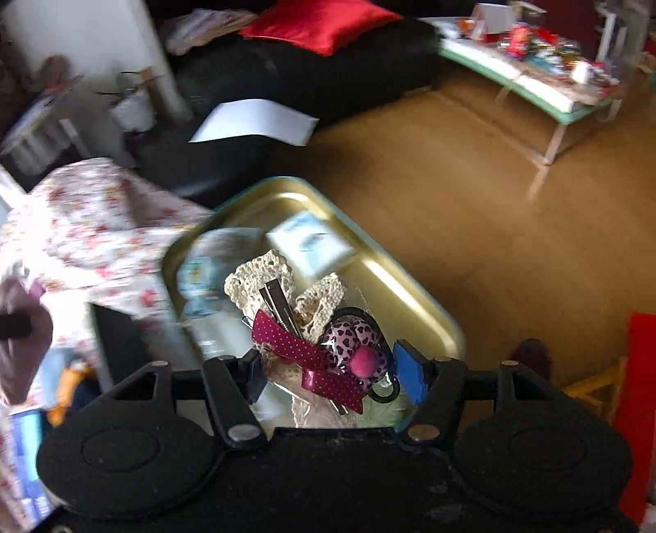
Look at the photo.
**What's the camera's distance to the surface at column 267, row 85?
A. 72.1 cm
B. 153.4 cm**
A

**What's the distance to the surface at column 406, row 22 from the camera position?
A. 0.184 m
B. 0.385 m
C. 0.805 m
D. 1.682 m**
C

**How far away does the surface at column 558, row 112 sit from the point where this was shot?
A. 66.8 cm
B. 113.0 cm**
A

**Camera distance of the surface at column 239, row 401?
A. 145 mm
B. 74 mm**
B

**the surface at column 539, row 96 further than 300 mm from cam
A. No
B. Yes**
B

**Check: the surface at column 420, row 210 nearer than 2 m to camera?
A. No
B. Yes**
B

